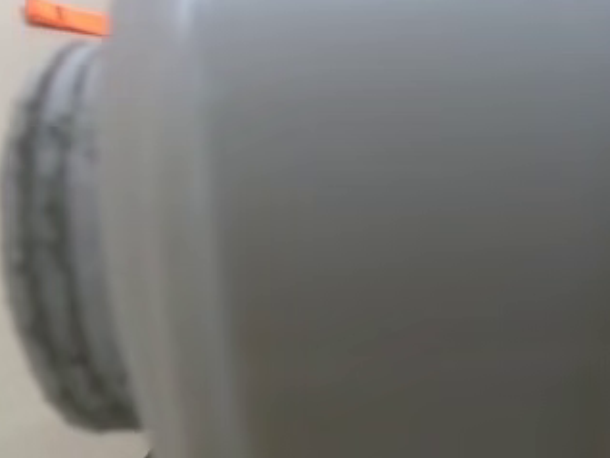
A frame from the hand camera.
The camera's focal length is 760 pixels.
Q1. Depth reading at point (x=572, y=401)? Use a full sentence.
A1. The estimated depth of point (x=572, y=401) from the camera is 1.9 inches.

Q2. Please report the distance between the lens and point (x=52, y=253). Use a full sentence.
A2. Point (x=52, y=253) has a depth from the camera of 2.1 inches.

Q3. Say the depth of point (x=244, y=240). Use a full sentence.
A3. Seen from the camera, point (x=244, y=240) lies at a depth of 1.8 inches.

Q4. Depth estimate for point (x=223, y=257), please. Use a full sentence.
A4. From the look of it, point (x=223, y=257) is 1.9 inches from the camera.

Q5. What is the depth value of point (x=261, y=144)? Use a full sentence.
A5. Point (x=261, y=144) sits 1.9 inches from the camera.

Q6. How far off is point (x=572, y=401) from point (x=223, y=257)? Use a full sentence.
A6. As the crow flies, point (x=223, y=257) to point (x=572, y=401) is 1.0 inches.

